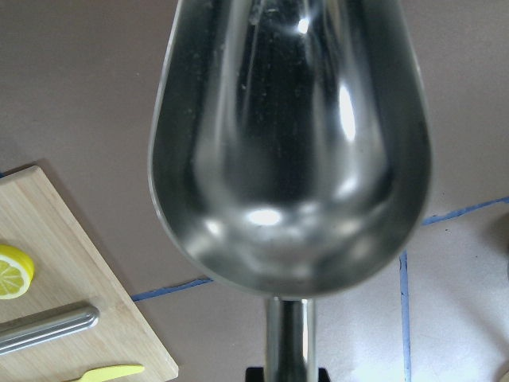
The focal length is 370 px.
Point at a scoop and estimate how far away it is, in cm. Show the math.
Position in the image: (289, 155)
Opposite edges: (151, 191), (426, 191)
Span in the image = 426 − 151 = 275 px
True span ≈ 9.9 cm
Distance = focal length × true span / span in the image = 370 × 9.9 / 275 = 13.3 cm
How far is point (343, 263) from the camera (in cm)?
11.7
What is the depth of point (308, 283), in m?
0.11
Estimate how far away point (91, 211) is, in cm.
38.3
